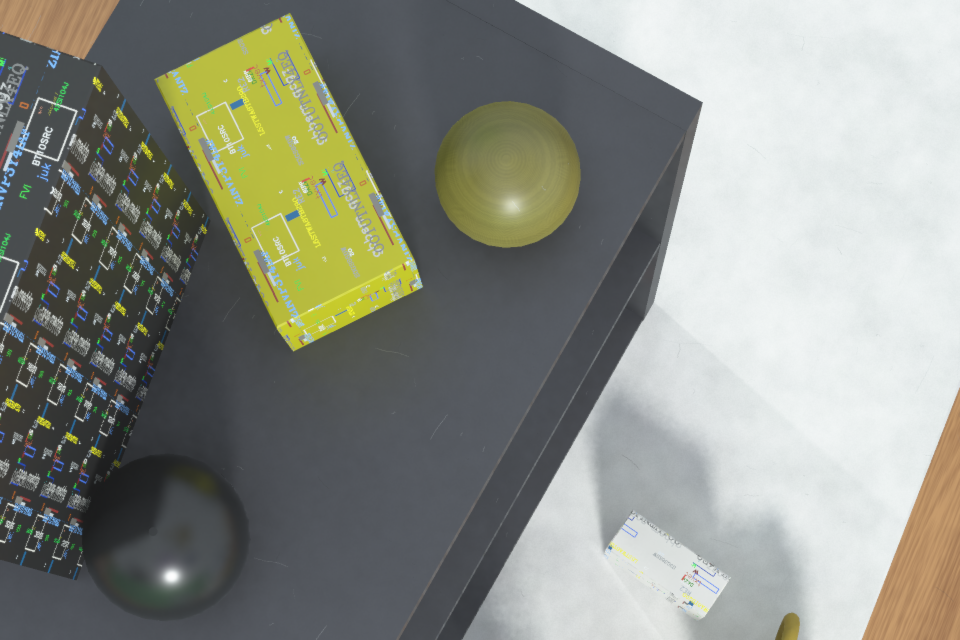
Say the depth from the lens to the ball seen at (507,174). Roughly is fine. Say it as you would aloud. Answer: one thousand one hundred eighteen millimetres
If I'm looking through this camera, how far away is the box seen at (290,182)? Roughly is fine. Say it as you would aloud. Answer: one thousand one hundred thirteen millimetres
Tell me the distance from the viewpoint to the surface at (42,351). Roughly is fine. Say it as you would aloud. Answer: nine hundred fifty-five millimetres
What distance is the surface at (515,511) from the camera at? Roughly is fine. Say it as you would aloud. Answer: one thousand seven hundred thirty-two millimetres
